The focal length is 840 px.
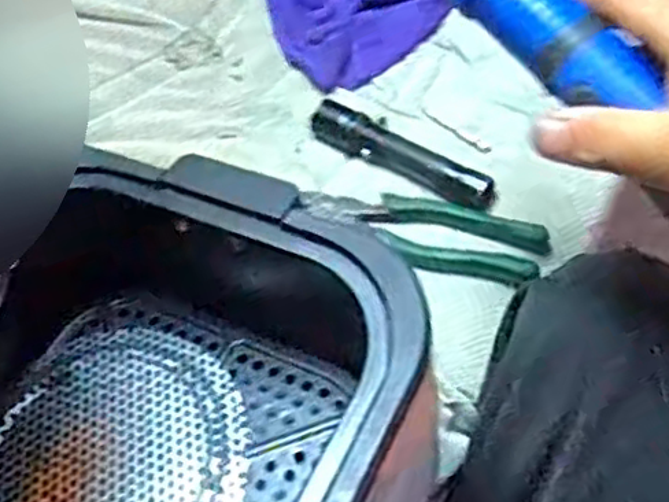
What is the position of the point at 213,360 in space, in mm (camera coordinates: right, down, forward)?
(-72, 63, 494)

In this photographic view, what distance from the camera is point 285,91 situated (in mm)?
695

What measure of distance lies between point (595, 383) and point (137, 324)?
0.27 meters

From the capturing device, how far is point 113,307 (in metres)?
0.53

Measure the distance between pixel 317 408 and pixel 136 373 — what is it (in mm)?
109

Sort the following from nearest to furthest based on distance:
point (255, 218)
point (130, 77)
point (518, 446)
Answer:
point (255, 218), point (518, 446), point (130, 77)

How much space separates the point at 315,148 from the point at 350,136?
0.03m

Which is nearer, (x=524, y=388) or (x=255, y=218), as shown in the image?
(x=255, y=218)

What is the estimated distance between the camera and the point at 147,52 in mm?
676

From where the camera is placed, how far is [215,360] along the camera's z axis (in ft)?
1.62

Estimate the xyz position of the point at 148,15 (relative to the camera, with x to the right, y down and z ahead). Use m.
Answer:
(-0.157, -0.198, 0.686)

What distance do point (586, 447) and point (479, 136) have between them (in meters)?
0.26

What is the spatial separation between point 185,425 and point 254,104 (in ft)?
1.01

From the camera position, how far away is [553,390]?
0.47 meters

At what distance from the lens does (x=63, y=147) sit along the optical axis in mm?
445

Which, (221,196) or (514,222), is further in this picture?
(514,222)

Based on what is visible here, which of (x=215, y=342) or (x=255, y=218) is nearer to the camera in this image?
(x=255, y=218)

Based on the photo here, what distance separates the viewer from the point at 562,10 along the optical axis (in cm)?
39.4

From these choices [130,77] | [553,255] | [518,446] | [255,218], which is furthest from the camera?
[130,77]

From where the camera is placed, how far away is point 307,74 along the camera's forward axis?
0.70 meters

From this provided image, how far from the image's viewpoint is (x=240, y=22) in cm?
71.0

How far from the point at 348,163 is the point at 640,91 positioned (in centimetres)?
30.2

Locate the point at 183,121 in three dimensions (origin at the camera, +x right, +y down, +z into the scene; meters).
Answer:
(-0.124, -0.106, 0.670)
